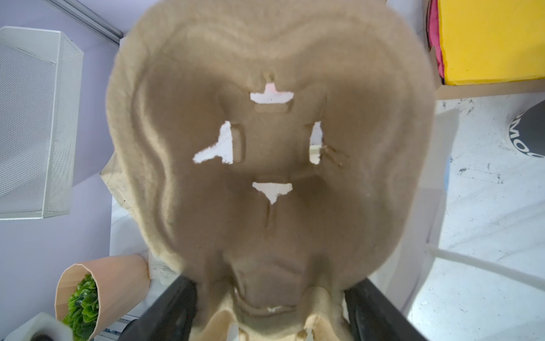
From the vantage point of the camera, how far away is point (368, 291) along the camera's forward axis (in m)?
0.078

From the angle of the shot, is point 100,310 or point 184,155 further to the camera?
point 100,310

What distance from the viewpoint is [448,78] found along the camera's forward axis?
0.973 ft

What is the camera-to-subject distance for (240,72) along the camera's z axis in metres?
0.067

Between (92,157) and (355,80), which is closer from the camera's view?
(355,80)

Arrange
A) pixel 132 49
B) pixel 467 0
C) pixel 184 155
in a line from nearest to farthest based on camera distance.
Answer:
1. pixel 132 49
2. pixel 184 155
3. pixel 467 0

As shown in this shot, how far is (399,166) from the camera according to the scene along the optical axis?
6.6 cm

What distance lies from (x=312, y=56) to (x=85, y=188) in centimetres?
68.8

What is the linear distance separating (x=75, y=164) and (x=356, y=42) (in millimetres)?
694

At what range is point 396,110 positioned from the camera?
0.061 metres

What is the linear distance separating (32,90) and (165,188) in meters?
0.591

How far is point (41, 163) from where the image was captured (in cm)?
42.7

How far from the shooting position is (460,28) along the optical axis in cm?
29.4

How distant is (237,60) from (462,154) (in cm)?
40.2

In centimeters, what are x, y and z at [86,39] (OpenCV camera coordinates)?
(-51.1, -33.7, 54.5)

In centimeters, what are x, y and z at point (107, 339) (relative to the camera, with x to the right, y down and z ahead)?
(-41.2, 39.4, 53.0)

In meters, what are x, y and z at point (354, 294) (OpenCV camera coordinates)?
(0.031, 0.043, 0.079)

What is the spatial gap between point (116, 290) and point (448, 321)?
572 mm

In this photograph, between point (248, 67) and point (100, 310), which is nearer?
point (248, 67)

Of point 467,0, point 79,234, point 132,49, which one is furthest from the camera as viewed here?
point 79,234

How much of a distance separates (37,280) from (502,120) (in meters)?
0.910

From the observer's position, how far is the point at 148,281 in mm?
489

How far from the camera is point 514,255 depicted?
30.1 cm
